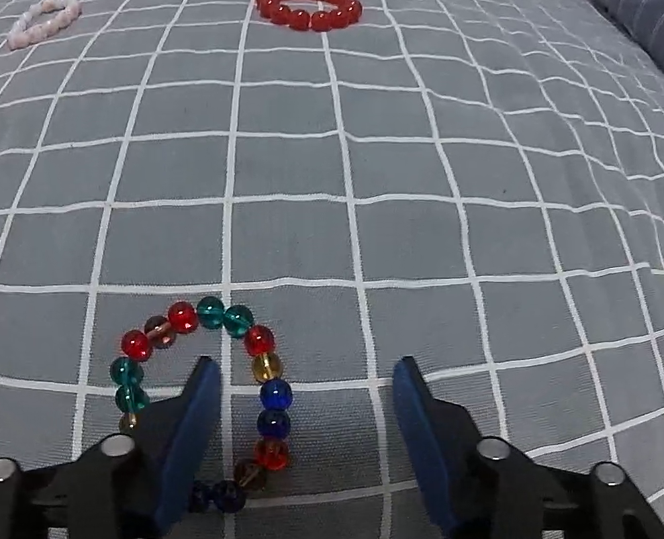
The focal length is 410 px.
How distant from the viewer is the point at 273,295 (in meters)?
0.14

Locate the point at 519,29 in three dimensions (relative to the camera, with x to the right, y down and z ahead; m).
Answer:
(0.162, -0.202, 0.281)

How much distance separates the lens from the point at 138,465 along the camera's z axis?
0.226ft

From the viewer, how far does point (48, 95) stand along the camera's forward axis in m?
0.17

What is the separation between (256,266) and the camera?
146 millimetres

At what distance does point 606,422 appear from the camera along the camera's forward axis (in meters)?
0.13

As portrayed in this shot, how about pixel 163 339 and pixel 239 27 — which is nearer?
pixel 163 339

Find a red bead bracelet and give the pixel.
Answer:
(309, 7)

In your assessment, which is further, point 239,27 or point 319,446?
point 239,27

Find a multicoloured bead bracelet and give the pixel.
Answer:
[227,386]

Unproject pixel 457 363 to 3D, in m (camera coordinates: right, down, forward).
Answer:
(0.045, 0.034, 0.142)

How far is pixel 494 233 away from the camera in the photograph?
17.0cm

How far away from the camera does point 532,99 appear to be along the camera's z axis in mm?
223

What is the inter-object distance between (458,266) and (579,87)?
200 mm

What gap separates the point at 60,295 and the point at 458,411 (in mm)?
135

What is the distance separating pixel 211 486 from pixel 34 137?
7.01 inches

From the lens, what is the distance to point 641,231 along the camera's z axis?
187mm

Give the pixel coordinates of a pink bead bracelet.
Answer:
[45,20]

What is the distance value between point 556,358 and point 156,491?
0.15 metres

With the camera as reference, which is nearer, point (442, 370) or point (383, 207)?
point (442, 370)
